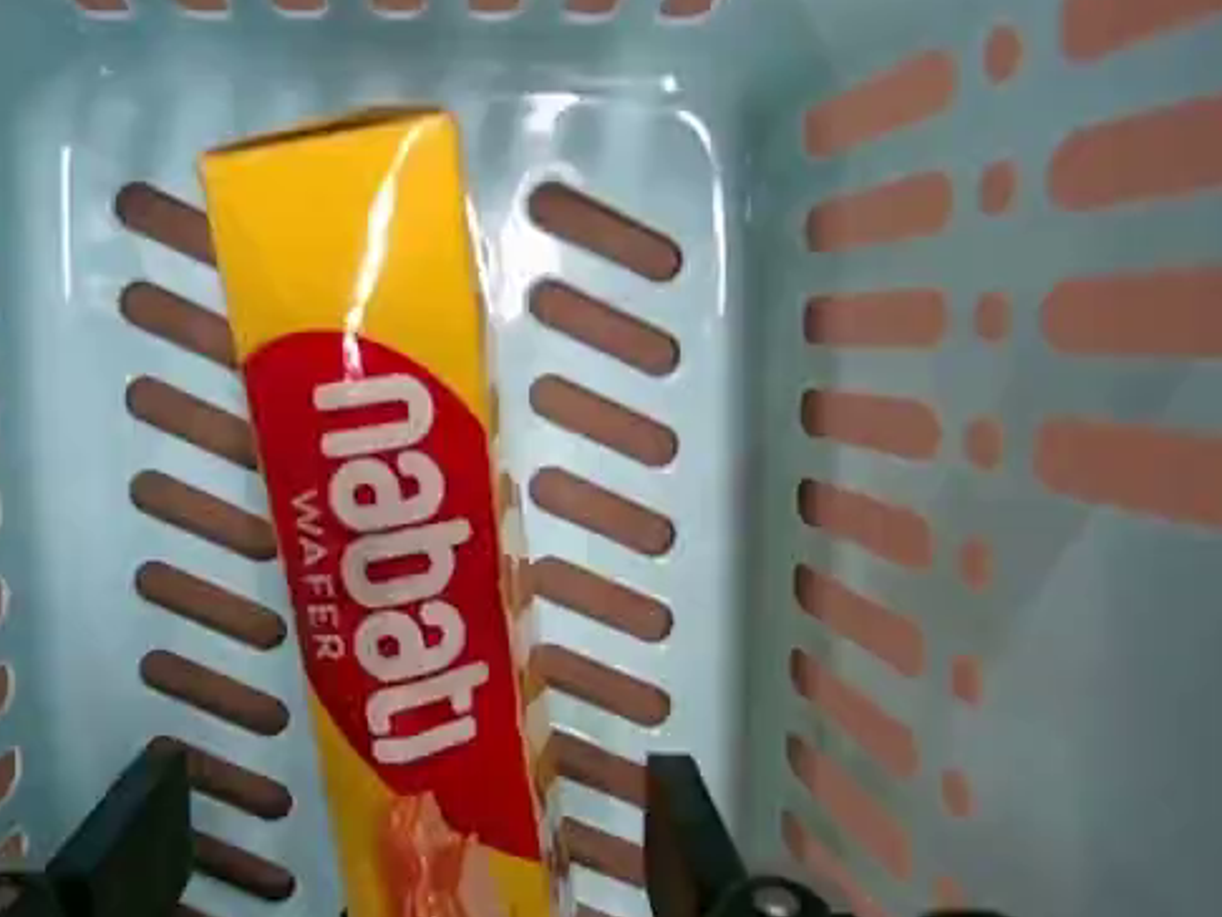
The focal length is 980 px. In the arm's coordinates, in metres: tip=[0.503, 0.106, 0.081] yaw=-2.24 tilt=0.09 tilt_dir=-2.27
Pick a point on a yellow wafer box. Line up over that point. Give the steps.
Yellow wafer box: at (396, 580)
Where the gripper would land: (421, 784)
Error right in the image: about -0.003 m
Error up in the image: about 0.037 m
Image right, in the arm's axes = (cos(yaw), sin(yaw)) = (cos(-2.24), sin(-2.24)) = (-0.620, -0.784)
Image up, in the arm's axes = (-sin(yaw), cos(yaw)) = (0.784, -0.620)
Move = error right * image right + error up * image up = -0.003 * (-0.620, -0.784) + 0.037 * (0.784, -0.620) = (0.031, -0.021) m
Target = tip + move = (0.503, 0.106) + (0.031, -0.021) = (0.534, 0.085) m
Length of the move = sqrt(0.031^2 + (-0.021)^2) = 0.037 m
Lined up before the move (within 0.02 m)? 0.037 >= 0.02, so no
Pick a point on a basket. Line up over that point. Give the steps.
Basket: at (671, 129)
Where the gripper would land: (421, 784)
Error right in the image: about 0.060 m
Error up in the image: about 0.118 m
Image right, in the arm's axes = (cos(yaw), sin(yaw)) = (cos(-2.24), sin(-2.24)) = (-0.620, -0.784)
Image up, in the arm's axes = (-sin(yaw), cos(yaw)) = (0.784, -0.620)
Move = error right * image right + error up * image up = 0.060 * (-0.620, -0.784) + 0.118 * (0.784, -0.620) = (0.055, -0.120) m
Target = tip + move = (0.503, 0.106) + (0.055, -0.120) = (0.558, -0.014) m
Length of the move = sqrt(0.055^2 + (-0.120)^2) = 0.132 m
Lined up before the move (within 0.02 m)? 0.132 >= 0.02, so no
